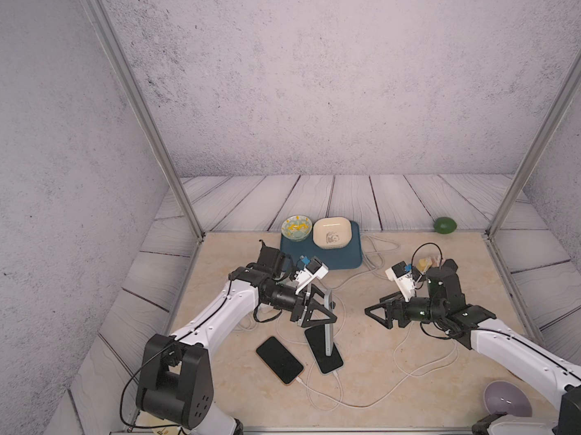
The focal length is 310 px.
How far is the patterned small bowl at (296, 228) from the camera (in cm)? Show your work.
Actual size: about 11.9 cm
Endpoints: (280, 228), (311, 228)
Size in pixels = 311 - 280 = 31 px
Depth = focal length * actual size / size in pixels = 310 * 11.9 / 31 = 119.0 cm
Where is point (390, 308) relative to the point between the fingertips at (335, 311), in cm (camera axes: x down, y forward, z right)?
-1.4, -3.4, 12.5
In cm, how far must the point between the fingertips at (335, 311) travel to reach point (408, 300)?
17.6
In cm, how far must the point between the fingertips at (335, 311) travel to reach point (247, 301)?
23.4
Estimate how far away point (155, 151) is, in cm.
96.8
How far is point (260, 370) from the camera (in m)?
0.881
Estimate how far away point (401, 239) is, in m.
1.221
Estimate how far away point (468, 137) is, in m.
0.974
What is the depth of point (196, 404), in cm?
44.8
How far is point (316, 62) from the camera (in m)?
0.820
